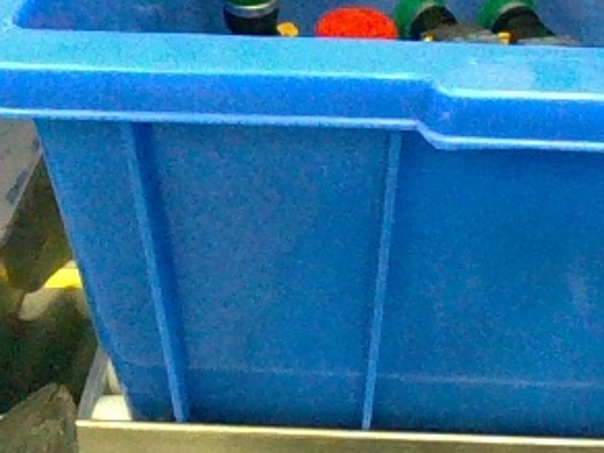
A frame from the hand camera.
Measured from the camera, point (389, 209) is 8.2 in away.
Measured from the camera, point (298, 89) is 7.1 in away.
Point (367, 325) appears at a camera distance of 9.7 in.
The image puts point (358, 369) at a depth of 10.3 in.
